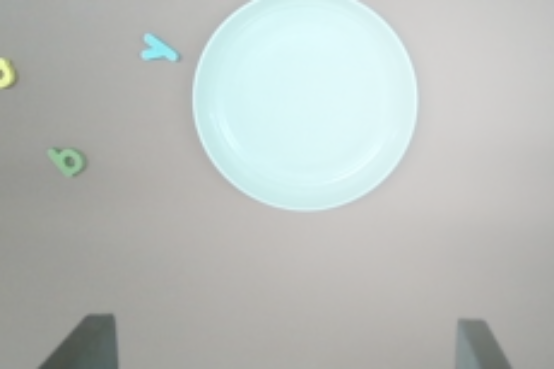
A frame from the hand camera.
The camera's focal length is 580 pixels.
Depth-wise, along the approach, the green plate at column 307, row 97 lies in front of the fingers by 373mm.
